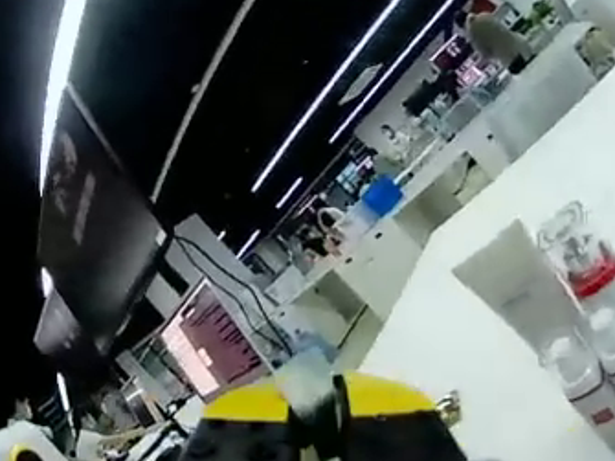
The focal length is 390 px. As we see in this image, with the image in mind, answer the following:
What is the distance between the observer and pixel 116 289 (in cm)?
69.7

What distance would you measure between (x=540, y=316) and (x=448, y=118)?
3847 mm

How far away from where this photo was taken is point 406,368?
627 millimetres

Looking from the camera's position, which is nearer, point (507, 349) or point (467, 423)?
point (467, 423)

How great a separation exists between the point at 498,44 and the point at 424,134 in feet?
5.84

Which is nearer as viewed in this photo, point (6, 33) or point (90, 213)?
point (90, 213)

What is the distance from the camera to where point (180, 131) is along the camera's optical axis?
11.492ft

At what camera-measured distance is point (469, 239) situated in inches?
35.36

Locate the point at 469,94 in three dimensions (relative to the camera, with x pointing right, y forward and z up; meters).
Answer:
(1.636, 3.486, 1.361)

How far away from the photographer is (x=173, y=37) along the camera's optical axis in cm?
248.4

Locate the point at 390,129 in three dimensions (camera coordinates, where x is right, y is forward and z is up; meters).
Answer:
(1.143, 5.128, 1.394)

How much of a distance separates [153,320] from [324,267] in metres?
2.67

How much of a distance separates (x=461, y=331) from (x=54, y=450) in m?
0.57

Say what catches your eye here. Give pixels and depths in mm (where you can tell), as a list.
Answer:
- sachet [311,373]
- red band [597,276]
- white tube [516,285]: 228 mm

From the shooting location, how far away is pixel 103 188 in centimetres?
58.4

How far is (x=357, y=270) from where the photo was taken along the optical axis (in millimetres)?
3174

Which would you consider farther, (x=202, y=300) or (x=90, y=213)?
(x=202, y=300)

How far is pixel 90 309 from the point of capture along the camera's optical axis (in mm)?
822
